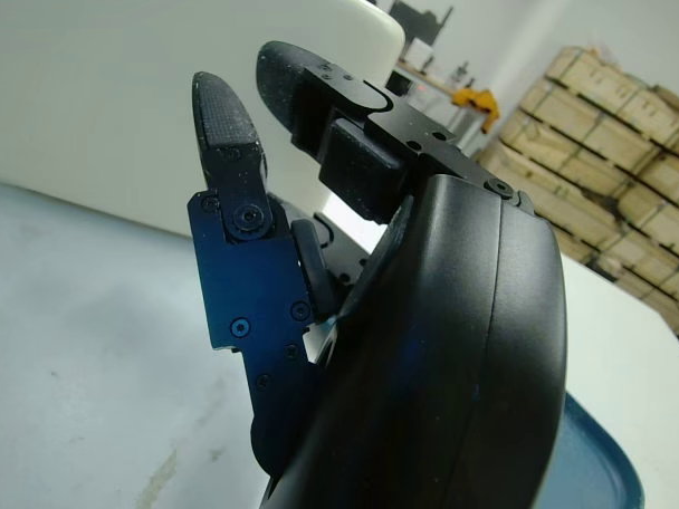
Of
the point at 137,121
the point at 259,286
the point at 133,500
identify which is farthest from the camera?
the point at 137,121

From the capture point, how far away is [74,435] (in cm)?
17.3

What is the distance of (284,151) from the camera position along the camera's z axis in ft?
0.86

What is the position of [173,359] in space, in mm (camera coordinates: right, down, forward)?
(-114, 73, 227)

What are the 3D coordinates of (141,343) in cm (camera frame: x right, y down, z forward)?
(-13.6, 6.1, 22.5)

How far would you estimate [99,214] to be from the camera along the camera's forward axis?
0.28m

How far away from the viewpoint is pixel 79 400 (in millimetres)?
186

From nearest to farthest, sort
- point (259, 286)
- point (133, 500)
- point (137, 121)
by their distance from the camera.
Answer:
1. point (259, 286)
2. point (133, 500)
3. point (137, 121)

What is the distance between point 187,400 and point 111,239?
15.4 centimetres

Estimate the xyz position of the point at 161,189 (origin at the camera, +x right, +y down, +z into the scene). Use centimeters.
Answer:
(-14.6, -5.4, 26.8)

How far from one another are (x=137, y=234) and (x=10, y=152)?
0.10 meters

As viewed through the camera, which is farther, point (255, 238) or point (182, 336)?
point (182, 336)

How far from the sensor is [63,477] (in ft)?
0.52

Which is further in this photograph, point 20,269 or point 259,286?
point 20,269

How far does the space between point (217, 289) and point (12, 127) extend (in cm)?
27.2

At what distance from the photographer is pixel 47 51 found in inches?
7.80

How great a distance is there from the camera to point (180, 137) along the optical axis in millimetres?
244

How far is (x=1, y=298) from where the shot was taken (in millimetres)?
203

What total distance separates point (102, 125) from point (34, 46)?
0.186ft

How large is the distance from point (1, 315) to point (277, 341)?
23.4 cm

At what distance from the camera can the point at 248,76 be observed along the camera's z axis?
22.7 centimetres

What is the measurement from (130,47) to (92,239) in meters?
0.15
